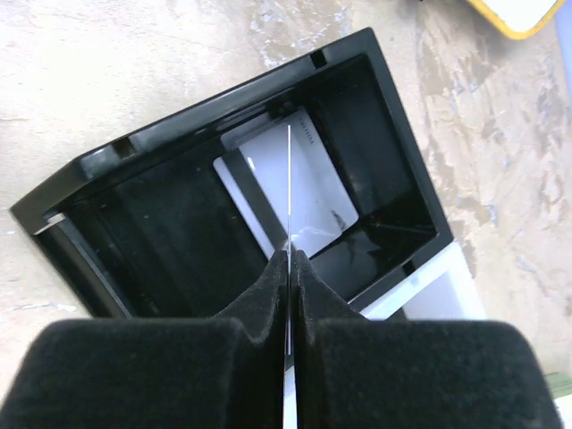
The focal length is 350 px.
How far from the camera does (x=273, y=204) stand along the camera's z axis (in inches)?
8.81

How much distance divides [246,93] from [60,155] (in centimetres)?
11.5

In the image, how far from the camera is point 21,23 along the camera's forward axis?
0.572 feet

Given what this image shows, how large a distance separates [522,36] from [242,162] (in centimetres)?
24.7

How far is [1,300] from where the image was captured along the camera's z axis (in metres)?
0.18

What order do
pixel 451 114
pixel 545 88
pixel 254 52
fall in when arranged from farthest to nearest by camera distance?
pixel 545 88
pixel 451 114
pixel 254 52

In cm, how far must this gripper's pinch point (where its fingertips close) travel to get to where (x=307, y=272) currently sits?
3.6

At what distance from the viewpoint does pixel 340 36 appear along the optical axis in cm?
24.3

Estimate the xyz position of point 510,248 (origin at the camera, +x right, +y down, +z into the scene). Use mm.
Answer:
(205, 28, 326)

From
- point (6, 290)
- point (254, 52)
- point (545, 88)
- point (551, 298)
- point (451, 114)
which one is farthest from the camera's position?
point (551, 298)

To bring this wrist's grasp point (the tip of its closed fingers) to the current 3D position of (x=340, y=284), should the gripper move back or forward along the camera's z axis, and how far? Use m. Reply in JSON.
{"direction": "forward", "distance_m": 0.047}

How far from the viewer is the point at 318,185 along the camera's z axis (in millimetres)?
235

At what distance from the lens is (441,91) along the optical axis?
11.07 inches

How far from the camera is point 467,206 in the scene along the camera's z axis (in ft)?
0.99

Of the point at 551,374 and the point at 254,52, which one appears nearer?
the point at 254,52

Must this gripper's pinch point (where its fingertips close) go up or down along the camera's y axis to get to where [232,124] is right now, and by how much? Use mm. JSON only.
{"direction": "up", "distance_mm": 65}

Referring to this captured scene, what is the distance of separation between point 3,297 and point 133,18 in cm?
16.5

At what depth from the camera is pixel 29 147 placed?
0.18 metres

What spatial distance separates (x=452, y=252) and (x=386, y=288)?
4.7 cm

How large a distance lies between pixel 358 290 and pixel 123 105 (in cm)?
16.4

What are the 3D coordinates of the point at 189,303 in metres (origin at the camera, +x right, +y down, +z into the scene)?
(-0.062, 0.051, 0.214)

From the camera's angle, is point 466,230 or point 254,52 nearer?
point 254,52

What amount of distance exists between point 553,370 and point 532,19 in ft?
1.11

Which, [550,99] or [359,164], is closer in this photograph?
[359,164]

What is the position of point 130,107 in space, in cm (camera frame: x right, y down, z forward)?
(-9.1, -6.3, 19.6)

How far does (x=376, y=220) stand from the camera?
23.8cm

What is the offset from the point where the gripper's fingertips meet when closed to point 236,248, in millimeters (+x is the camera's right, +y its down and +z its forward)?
(-34, 2, 73)
